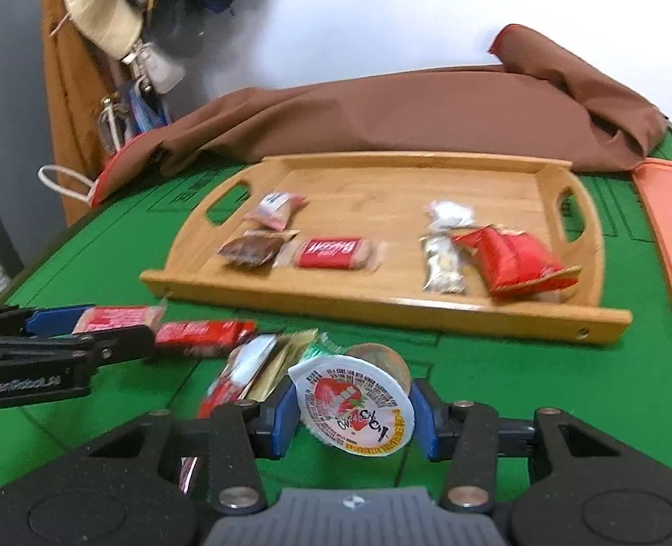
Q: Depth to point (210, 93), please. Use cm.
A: 115.8 cm
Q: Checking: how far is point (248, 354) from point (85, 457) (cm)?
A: 17.6 cm
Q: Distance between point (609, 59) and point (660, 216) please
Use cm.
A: 65.4 cm
